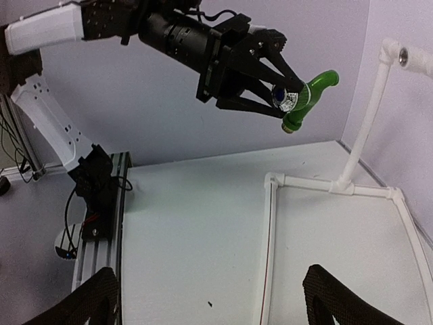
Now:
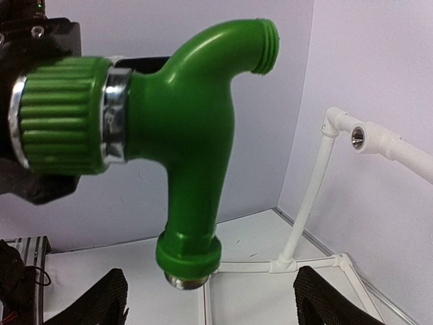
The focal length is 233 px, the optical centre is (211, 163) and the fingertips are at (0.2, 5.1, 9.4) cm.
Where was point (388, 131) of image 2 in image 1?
[430, 55]
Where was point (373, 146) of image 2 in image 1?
[416, 64]
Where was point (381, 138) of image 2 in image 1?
[424, 58]
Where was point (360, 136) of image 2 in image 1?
[405, 55]
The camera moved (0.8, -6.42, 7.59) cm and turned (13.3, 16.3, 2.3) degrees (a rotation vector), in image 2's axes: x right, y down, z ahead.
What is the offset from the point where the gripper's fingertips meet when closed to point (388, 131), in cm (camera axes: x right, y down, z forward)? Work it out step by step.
In image 1: (430, 55)
Lens distortion: too large to triangulate
Depth ~ 22.7 cm
Right of the camera ~ 21.5 cm
Down from the camera ~ -3.8 cm
From the fingertips = (right, down, depth) - fingertips = (21.5, -3.8, 22.7) - (0.2, 5.1, 9.4) = (21.3, -8.9, 13.3) cm
Between the fingers? no
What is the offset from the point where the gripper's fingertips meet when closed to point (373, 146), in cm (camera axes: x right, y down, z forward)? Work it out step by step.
In image 1: (416, 64)
Lens distortion: too large to triangulate
Depth ~ 23.6 cm
Right of the camera ~ 19.7 cm
Down from the camera ~ -2.0 cm
From the fingertips = (right, down, depth) - fingertips = (19.7, -2.0, 23.6) - (0.2, 5.1, 9.4) = (19.5, -7.1, 14.2) cm
Between the fingers? no
